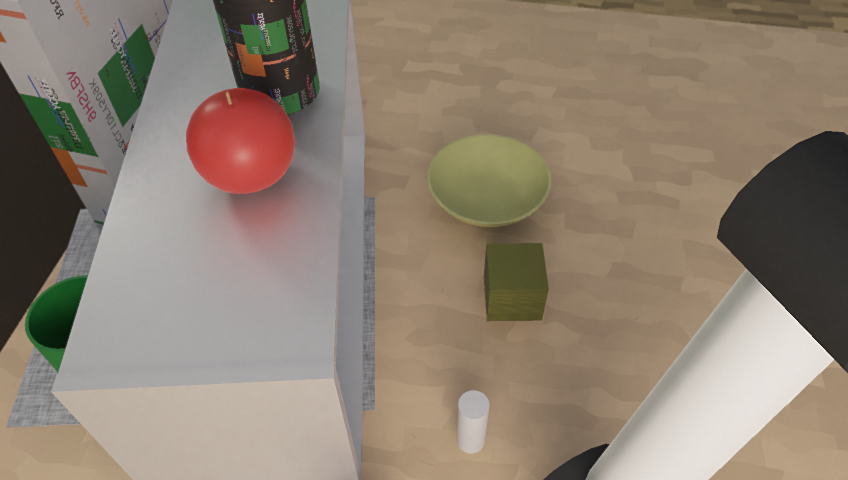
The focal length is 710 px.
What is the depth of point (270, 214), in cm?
54.1
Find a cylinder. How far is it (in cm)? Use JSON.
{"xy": [472, 421], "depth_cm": 59.5}
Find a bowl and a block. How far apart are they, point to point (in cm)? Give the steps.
Bowl: at (489, 180), depth ~ 85.6 cm
Block: at (515, 282), depth ~ 69.7 cm
Offset across the image ~ 11.4 cm
Depth offset = 85.6 - 69.7 = 15.9 cm
Distance = sqrt(offset across the image**2 + depth offset**2) = sqrt(11.4**2 + 15.9**2) = 19.6 cm
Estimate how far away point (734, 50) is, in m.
1.01
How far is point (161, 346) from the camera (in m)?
0.47
